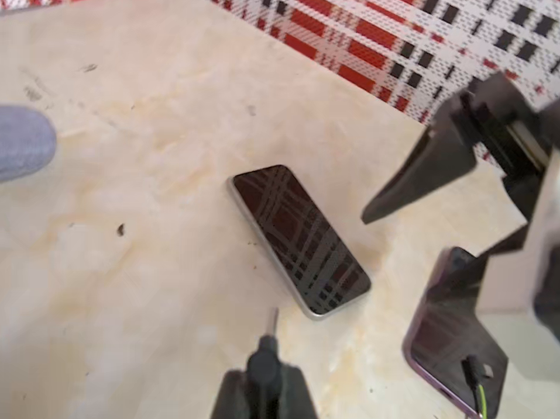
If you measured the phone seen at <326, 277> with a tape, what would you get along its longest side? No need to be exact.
14 cm
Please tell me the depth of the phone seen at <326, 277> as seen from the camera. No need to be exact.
33 cm
